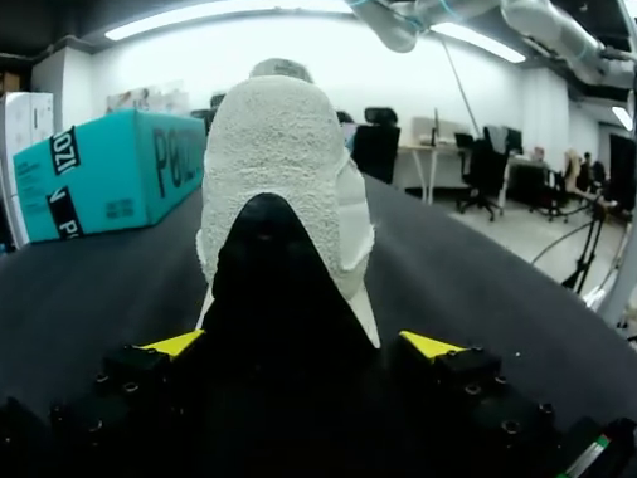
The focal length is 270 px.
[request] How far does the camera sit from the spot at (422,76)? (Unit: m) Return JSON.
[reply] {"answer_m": 2.92}
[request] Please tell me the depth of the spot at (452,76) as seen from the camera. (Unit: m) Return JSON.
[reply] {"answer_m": 2.95}
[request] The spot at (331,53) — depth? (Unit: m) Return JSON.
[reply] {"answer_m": 2.68}
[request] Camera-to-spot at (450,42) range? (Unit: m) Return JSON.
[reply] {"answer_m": 2.74}
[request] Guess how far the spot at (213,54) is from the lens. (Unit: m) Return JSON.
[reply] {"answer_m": 2.44}
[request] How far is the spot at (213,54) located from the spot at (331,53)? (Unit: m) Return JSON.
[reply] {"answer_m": 1.44}
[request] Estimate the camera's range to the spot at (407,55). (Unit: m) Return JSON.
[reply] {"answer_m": 2.79}
